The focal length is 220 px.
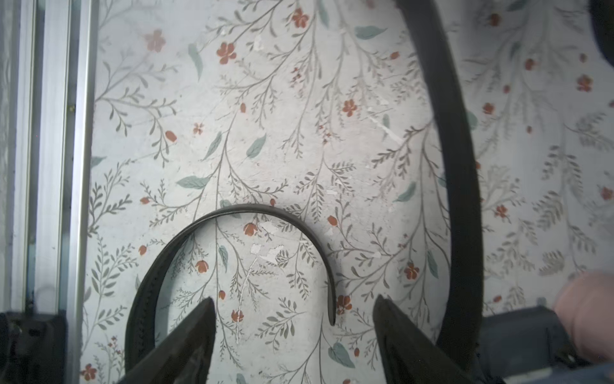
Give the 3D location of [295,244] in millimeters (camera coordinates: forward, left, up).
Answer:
(212, 3, -52)

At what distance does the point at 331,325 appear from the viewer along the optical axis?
216mm

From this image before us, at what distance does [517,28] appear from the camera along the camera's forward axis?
21.2 cm

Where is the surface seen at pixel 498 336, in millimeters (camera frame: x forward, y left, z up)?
(213, -199, -137)

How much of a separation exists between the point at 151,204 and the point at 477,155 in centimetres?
32.3

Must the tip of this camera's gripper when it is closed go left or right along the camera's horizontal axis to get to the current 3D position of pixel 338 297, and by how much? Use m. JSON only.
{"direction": "right", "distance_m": 0.040}

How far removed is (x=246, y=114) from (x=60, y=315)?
0.252m

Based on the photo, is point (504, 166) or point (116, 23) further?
point (504, 166)

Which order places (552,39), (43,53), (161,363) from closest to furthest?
1. (161,363)
2. (43,53)
3. (552,39)

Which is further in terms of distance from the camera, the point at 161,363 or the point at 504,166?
the point at 504,166

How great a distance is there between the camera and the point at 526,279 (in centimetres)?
22.5

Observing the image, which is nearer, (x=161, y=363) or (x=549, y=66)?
(x=161, y=363)

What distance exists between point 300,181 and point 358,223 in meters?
0.070

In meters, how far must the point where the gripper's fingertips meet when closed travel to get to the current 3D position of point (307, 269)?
0.122

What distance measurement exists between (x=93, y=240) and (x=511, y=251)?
41.6cm

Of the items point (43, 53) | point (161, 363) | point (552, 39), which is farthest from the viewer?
point (552, 39)

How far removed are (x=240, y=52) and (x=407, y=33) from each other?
0.162 metres

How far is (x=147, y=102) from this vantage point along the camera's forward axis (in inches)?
7.86

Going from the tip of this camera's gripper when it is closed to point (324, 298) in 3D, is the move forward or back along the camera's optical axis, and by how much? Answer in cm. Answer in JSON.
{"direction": "forward", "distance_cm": 12.1}

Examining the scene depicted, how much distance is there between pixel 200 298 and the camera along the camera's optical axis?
21.0cm

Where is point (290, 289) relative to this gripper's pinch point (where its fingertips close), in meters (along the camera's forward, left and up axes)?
(0.119, 0.008, -0.043)

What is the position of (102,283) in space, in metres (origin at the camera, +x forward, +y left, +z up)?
(0.205, 0.186, -0.085)

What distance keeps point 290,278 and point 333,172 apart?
107 mm

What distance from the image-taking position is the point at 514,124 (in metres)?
0.217

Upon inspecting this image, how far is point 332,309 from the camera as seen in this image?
0.210m

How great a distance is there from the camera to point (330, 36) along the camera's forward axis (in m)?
0.204

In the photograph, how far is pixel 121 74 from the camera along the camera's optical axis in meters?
0.197
